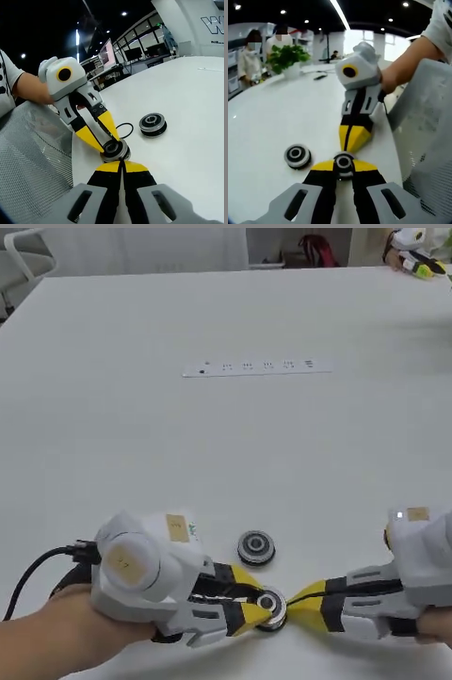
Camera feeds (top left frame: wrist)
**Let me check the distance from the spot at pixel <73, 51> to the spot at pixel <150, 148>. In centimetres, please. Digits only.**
384.3

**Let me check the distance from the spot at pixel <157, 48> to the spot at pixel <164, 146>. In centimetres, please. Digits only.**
244.5

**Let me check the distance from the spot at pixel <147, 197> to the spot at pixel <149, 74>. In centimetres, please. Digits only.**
56.7

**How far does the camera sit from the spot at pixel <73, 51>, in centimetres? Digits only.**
288.6

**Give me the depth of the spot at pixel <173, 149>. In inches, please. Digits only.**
4.1

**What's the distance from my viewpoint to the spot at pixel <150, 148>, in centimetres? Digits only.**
12.6

